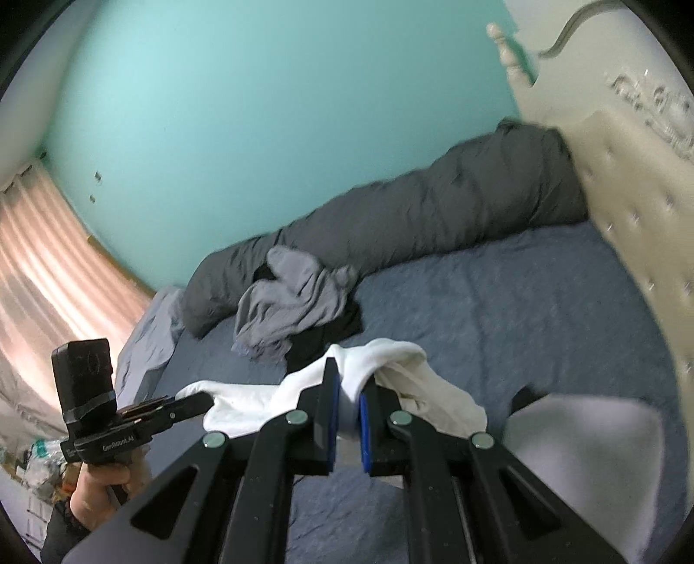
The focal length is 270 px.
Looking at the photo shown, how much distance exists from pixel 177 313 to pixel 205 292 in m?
0.486

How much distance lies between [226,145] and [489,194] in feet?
3.112

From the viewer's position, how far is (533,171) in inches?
17.11

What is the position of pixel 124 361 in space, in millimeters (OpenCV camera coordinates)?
(-1372, 384, 1235)

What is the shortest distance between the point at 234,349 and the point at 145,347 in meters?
0.822

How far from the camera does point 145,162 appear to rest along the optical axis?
35.70 inches

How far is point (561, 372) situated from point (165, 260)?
6.121 ft

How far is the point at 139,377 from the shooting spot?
1053 millimetres

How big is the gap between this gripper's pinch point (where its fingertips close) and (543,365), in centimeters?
41.4

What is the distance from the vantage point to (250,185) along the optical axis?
992 mm

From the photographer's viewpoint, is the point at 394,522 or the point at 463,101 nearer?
the point at 394,522

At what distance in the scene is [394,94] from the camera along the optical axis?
0.662 meters

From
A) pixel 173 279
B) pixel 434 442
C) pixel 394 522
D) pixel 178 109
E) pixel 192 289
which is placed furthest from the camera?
pixel 173 279

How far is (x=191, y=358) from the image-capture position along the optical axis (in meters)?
1.076

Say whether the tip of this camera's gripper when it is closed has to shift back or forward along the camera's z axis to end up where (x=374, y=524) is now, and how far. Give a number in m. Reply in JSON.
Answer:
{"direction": "forward", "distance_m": 0.212}

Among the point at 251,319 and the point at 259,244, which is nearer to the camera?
the point at 251,319

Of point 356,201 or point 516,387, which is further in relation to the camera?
point 356,201

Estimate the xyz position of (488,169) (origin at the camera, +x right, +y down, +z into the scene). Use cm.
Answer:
(33.9, -30.5, 51.1)

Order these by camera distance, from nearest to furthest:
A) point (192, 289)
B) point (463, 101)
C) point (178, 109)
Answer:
point (463, 101) < point (178, 109) < point (192, 289)

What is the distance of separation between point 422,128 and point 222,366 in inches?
43.18

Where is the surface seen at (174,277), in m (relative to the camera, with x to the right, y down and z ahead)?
(-1.110, -0.144, 1.510)

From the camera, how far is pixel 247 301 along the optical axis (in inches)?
35.36

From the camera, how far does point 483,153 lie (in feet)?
1.713

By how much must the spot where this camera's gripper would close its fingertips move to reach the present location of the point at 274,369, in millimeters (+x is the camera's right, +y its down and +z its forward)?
(-206, 170, 629)

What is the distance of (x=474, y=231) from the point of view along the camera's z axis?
59.4 centimetres

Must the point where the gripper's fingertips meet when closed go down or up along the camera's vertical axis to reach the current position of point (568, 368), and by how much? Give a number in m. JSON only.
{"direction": "down", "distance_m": 0.078}

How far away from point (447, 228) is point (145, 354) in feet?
5.125
